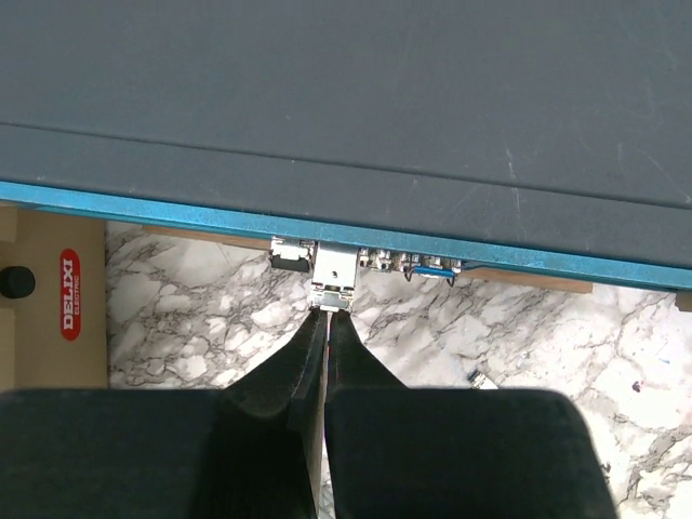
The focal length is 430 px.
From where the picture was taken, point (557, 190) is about 11.1 centimeters away.
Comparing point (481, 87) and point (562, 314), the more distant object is point (562, 314).
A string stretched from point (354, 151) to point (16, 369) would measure 30.9 centimeters.
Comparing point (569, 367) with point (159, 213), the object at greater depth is point (569, 367).
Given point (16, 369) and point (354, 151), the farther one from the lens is point (16, 369).
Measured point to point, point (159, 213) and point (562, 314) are 39.1 centimeters apart.
